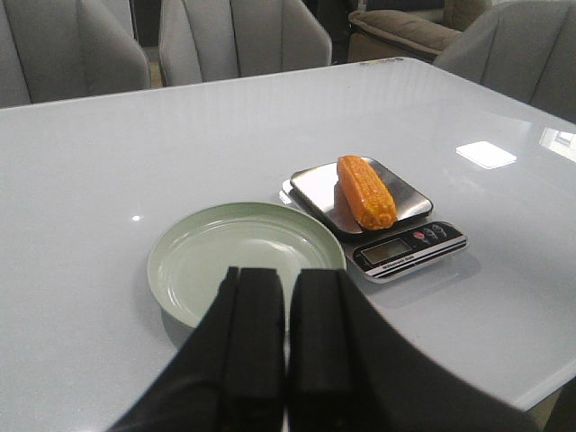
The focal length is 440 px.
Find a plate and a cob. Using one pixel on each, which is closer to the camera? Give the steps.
Plate: pixel (238, 234), depth ≈ 51.2 cm
Cob: pixel (371, 202), depth ≈ 46.5 cm
Depths: 46.5 < 51.2
Closer: cob
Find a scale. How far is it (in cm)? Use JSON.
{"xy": [397, 251], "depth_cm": 47.7}
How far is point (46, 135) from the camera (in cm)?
70.9
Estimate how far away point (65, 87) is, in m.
1.055
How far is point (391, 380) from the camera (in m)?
0.070
